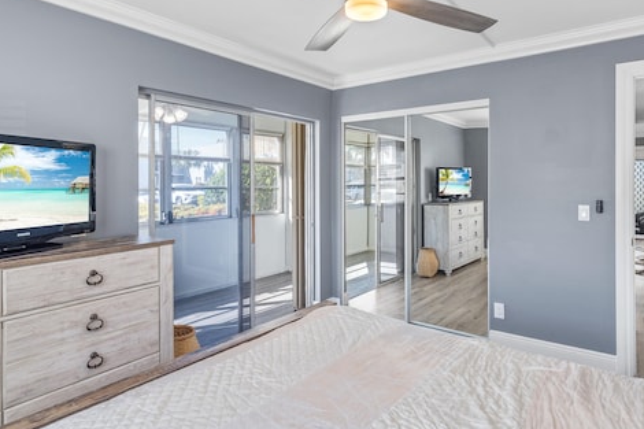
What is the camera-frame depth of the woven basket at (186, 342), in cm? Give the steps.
Edge pixels: (184, 324), (184, 356)
Actual span parallel to the image plane ~ 22.5 cm
Span in the image = 356 - 324 = 32 px
Focal length ~ 390 px
Distance from the camera = focal length * actual span / span in the image = 390 * 22.5 / 32 = 274.2 cm
